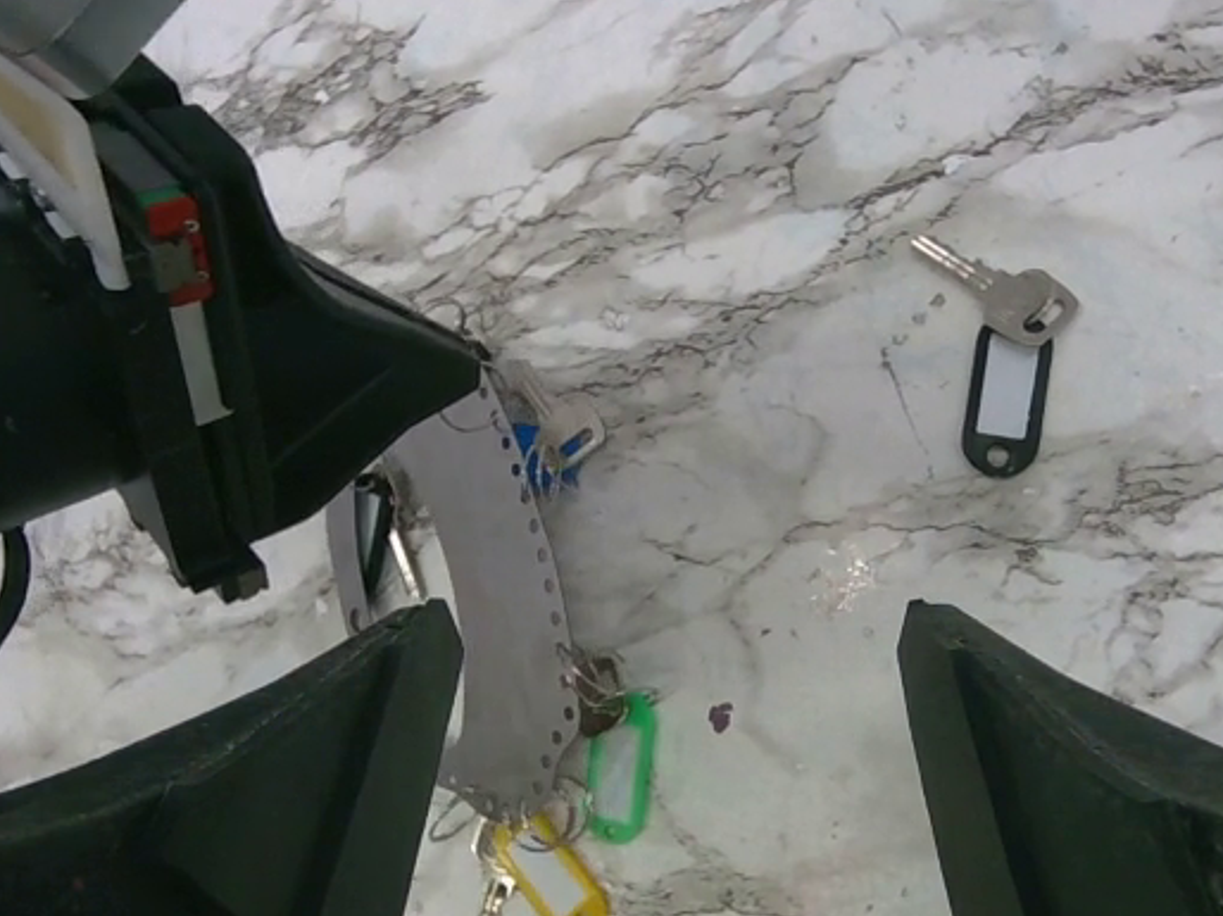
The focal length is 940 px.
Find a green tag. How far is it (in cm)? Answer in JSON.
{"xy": [624, 750], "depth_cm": 30.3}
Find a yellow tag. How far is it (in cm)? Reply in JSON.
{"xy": [562, 888], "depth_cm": 30.4}
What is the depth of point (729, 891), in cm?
28.2
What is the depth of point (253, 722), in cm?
9.5
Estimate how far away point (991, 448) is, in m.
0.269
